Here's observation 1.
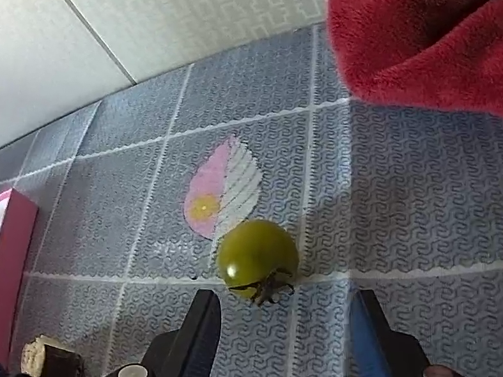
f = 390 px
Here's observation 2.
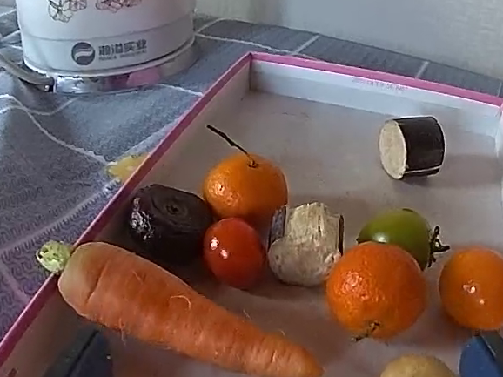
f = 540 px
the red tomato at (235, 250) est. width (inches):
1.0
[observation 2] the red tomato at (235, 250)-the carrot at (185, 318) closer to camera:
carrot
